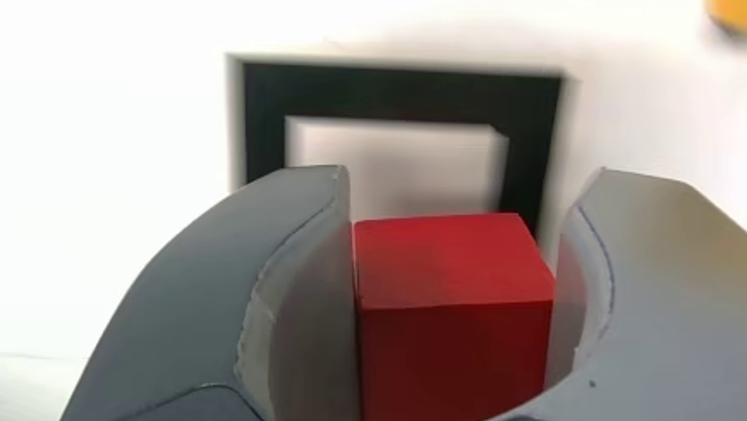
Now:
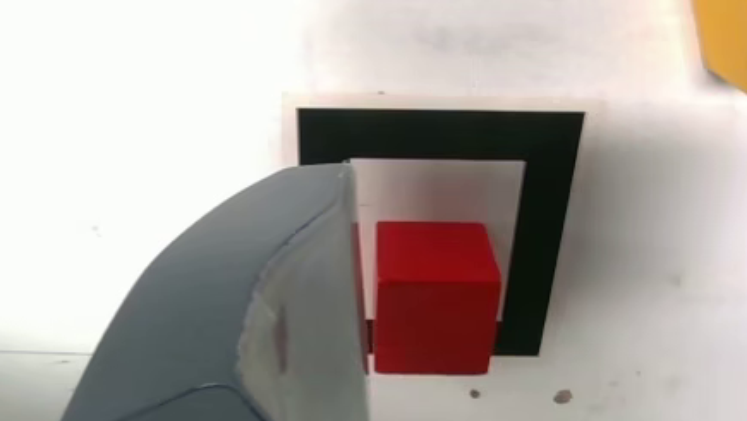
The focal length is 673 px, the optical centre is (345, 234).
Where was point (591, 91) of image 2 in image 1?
[572, 51]
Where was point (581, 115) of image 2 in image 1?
[558, 81]
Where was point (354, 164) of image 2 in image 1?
[299, 128]
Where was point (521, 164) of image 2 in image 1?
[490, 129]
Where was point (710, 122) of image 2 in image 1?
[719, 91]
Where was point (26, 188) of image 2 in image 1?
out of view
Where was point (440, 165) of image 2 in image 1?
[400, 134]
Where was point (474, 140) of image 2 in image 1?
[440, 103]
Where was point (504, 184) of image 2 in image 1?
[475, 160]
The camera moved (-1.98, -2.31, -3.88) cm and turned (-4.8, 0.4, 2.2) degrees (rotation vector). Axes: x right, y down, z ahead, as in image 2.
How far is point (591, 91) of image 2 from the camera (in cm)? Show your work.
In image 1: (572, 51)
Lens distortion: small
With the camera's turn undone = (572, 51) rotated by (4.8, -0.4, -2.2) degrees = (564, -19)
Shift in y = -19 - 91 = -110 px
Pixels from centre = -19 - 234 = -253 px
Depth = (focal length * move down - pixels from centre * move ahead) / shift = (673 * (-2.31) - (-253) * (-3.88)) / (-110) = (-1554.63 - 981.64) / (-110) = -2536.27 / (-110) = 23.1 cm
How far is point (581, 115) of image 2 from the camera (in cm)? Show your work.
In image 1: (558, 81)
Lens distortion: small
With the camera's turn undone = (558, 81) rotated by (4.8, -0.4, -2.2) degrees = (551, 13)
Shift in y = 13 - 115 = -102 px
Pixels from centre = 13 - 234 = -221 px
Depth = (focal length * move down - pixels from centre * move ahead) / shift = (673 * (-2.31) - (-221) * (-3.88)) / (-102) = (-1554.63 - 857.48) / (-102) = -2412.11 / (-102) = 23.6 cm
